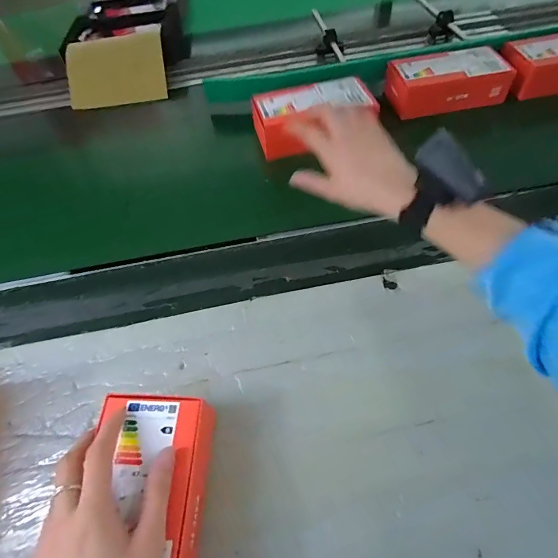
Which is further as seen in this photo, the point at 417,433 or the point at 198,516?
the point at 417,433

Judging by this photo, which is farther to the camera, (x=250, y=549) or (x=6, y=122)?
(x=6, y=122)

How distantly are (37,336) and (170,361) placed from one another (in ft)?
0.547

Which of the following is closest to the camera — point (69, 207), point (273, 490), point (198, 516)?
point (198, 516)

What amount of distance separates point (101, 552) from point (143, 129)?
30.10 inches

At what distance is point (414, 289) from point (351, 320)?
0.082 m

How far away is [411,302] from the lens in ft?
1.447

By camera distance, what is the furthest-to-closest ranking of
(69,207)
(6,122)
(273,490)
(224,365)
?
(69,207), (6,122), (224,365), (273,490)

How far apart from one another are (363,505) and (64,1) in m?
2.608

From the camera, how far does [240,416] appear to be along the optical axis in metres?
0.403

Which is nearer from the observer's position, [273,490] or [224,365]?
[273,490]

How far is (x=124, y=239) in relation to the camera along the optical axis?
2.866 feet

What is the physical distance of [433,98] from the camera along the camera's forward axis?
591mm

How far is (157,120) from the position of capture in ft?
2.682

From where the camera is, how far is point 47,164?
759mm

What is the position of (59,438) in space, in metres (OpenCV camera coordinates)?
(-0.221, 0.159, 0.406)

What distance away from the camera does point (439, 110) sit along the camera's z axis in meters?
0.611

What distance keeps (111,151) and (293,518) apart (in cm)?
76.2

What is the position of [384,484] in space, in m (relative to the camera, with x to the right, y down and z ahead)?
(0.096, 0.185, 0.370)

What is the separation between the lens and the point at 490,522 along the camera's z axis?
13.44 inches

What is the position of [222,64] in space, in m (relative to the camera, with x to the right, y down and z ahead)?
(-0.114, -0.437, 0.754)

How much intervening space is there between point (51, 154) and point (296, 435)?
2.367 ft

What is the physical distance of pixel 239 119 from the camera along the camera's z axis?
70.2 cm
